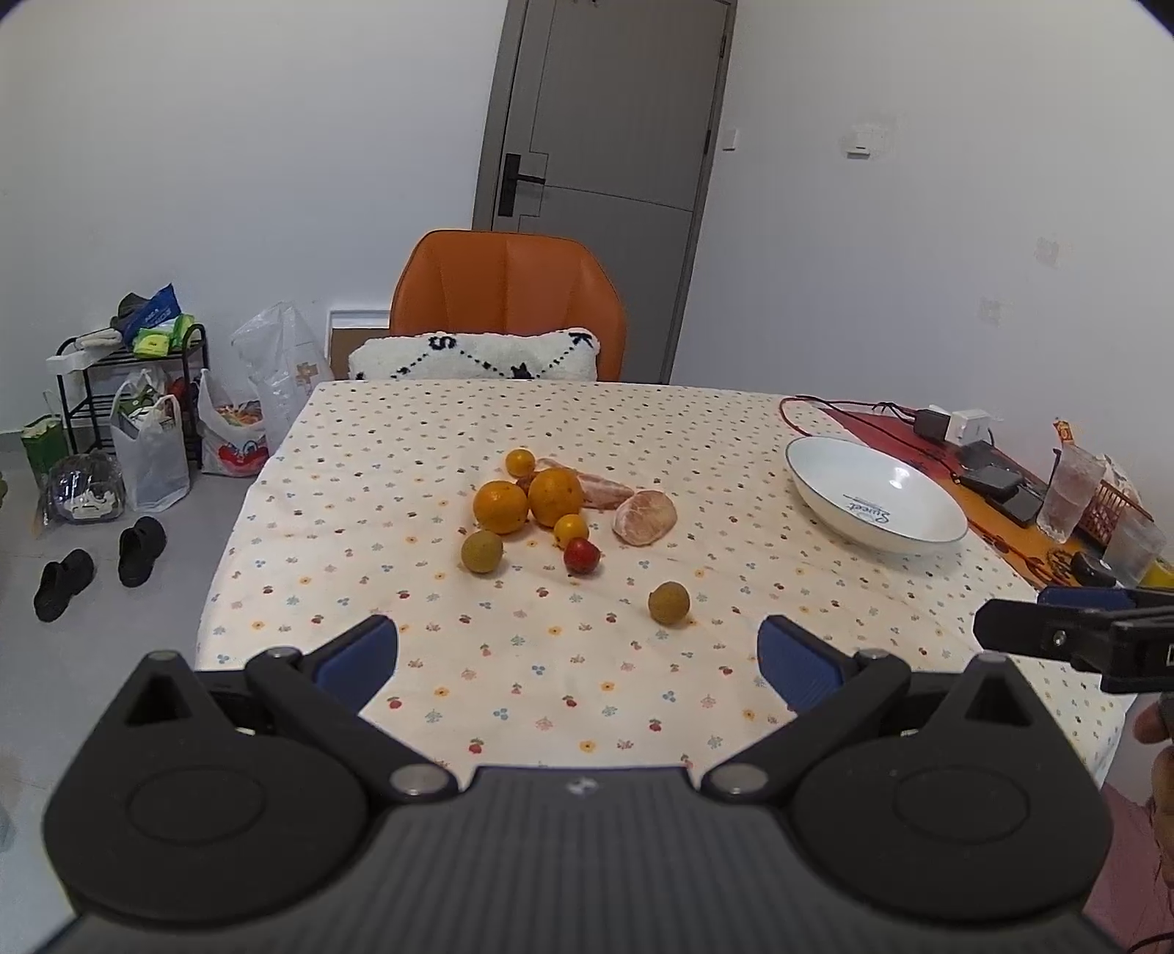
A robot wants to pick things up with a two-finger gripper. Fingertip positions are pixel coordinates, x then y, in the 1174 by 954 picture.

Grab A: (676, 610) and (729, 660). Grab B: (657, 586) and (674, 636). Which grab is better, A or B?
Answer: B

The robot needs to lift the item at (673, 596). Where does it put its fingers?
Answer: [[623, 619], [705, 601]]

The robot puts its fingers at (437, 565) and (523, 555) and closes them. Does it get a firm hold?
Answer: Yes

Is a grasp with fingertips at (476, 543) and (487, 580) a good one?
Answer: Yes

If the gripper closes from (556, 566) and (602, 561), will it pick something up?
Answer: Yes

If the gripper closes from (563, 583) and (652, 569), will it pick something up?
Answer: No

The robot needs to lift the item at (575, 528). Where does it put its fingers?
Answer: [[526, 549], [615, 546]]

